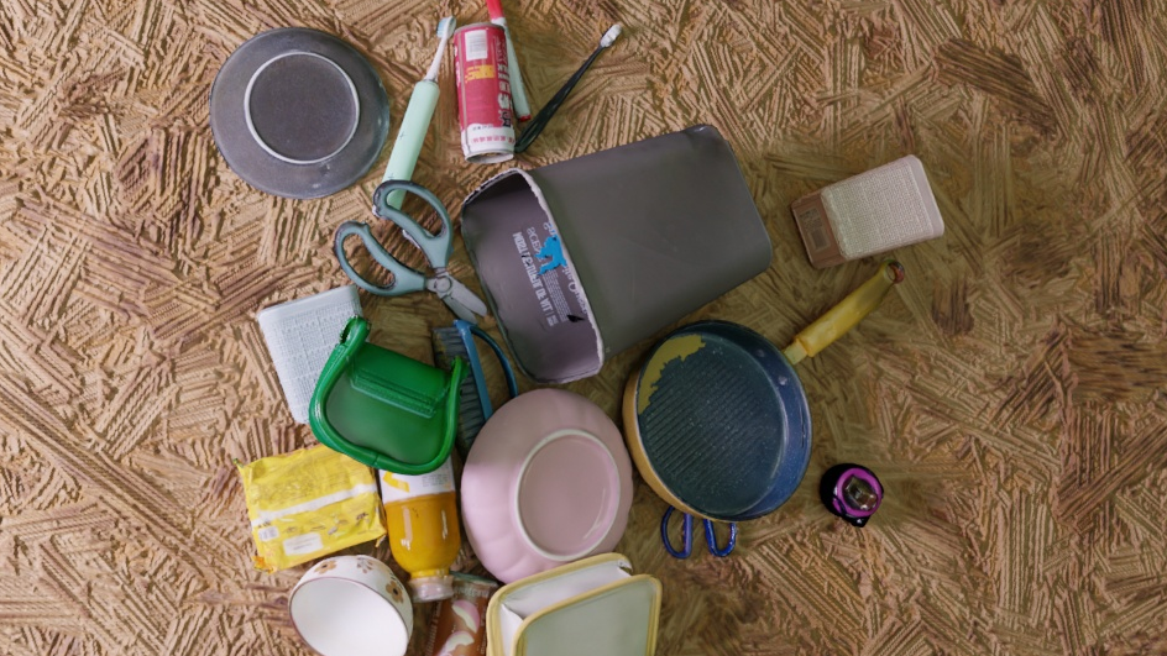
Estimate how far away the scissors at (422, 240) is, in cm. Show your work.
Opposite edges: (337, 228), (486, 314)
Real size across the view ≈ 16.7 cm
Size in pixels = sqrt((486 - 337)^2 + (314 - 228)^2) = 172 px
Focal length ≈ 1130 px
Distance = focal length * real size / size in pixels = 1130 * 16.7 / 172 = 109.7 cm
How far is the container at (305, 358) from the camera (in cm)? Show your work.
Opposite edges: (266, 307), (305, 423)
Real size across the view ≈ 11.4 cm
Size in pixels = sqrt((305 - 266)^2 + (423 - 307)^2) = 122 px
Distance = focal length * real size / size in pixels = 1130 * 11.4 / 122 = 105.6 cm
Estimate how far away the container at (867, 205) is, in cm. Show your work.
Opposite edges: (802, 239), (933, 194)
Real size across the view ≈ 14.4 cm
Size in pixels = sqrt((933 - 802)^2 + (239 - 194)^2) = 139 px
Distance = focal length * real size / size in pixels = 1130 * 14.4 / 139 = 117.1 cm
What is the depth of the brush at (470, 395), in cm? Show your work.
Opposite edges: (437, 327), (469, 449)
Real size across the view ≈ 12.1 cm
Size in pixels = sqrt((469 - 437)^2 + (449 - 327)^2) = 126 px
Distance = focal length * real size / size in pixels = 1130 * 12.1 / 126 = 108.5 cm
